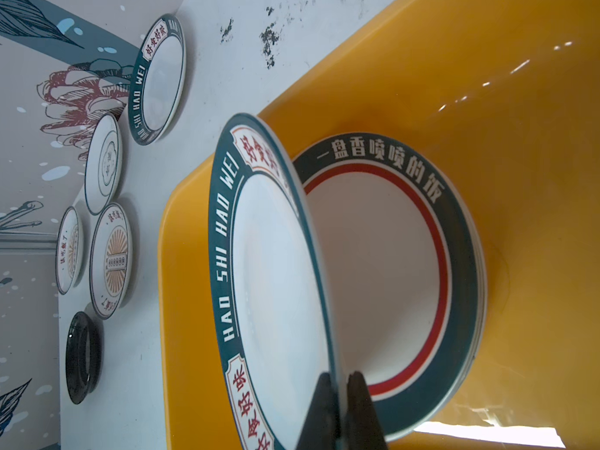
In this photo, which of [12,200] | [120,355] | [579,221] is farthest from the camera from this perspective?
[12,200]

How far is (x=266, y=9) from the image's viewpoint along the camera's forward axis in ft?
1.050

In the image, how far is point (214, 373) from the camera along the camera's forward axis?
0.271 meters

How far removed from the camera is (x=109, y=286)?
1.843ft

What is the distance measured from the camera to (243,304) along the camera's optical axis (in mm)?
208

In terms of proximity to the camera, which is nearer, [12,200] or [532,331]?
[532,331]

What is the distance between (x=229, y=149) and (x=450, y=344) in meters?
0.150

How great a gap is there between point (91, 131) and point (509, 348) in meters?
0.768

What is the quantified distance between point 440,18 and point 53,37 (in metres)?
0.596

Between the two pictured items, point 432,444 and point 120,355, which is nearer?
point 432,444

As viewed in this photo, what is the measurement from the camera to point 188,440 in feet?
0.800

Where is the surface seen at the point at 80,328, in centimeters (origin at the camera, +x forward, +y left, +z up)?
(61.6, 40.3, -18.0)

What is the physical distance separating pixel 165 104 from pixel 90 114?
0.251 metres

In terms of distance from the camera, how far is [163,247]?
0.277 metres

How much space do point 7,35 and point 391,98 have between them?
1.951 feet

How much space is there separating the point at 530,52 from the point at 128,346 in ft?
1.930

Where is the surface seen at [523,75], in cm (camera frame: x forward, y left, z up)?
(14.4, -12.4, 7.8)

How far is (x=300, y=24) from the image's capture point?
0.920ft

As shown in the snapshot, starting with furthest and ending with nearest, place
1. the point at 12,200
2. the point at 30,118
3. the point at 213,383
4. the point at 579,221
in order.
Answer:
the point at 12,200 > the point at 30,118 > the point at 213,383 > the point at 579,221

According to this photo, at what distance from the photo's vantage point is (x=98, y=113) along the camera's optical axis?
61.9cm

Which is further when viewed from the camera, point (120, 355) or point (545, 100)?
point (120, 355)

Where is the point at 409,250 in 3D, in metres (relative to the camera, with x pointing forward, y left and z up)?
(0.145, -0.058, -0.012)

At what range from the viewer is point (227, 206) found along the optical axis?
203mm
